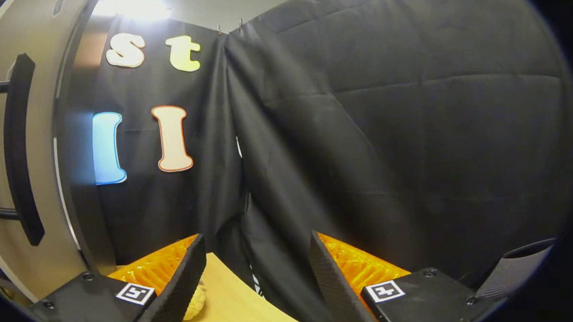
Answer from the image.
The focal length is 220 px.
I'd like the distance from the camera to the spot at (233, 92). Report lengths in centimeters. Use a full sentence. The spot at (233, 92) appears at a camera distance of 97.5 cm.
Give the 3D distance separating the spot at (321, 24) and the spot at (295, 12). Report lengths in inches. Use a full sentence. The distance of the spot at (321, 24) from the spot at (295, 12) is about 6.8 in.
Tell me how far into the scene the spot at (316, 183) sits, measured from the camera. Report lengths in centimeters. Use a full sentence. From where the picture was taken, the spot at (316, 183) is about 78.2 cm away.
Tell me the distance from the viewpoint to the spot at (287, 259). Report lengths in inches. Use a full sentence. Seen from the camera, the spot at (287, 259) lies at a depth of 34.3 in.
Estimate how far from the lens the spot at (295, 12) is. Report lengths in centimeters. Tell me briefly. The spot at (295, 12) is at a depth of 73.0 cm.
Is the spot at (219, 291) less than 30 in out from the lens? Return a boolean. True
